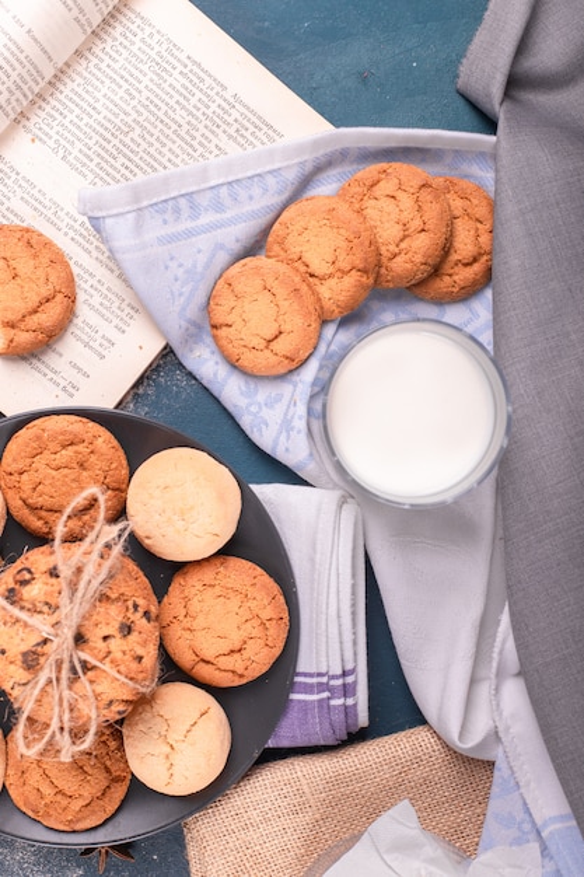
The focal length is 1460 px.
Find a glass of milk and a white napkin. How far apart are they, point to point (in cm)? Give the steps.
Glass of milk: at (418, 413), depth: about 69.5 cm
White napkin: at (289, 406), depth: about 73.4 cm
Gap across the image: about 6.1 cm
Depth gap = 73.4 - 69.5 = 3.9 cm
Straight-line distance = sqrt(gap across the image^2 + depth gap^2) = sqrt(6.1^2 + 3.9^2) = 7.2 cm
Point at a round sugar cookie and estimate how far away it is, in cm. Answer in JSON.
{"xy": [223, 621], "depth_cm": 68.9}
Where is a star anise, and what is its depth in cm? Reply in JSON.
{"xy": [107, 852], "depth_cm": 74.9}
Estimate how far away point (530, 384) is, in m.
0.706
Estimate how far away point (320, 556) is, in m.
0.722
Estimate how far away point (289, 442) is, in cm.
73.4
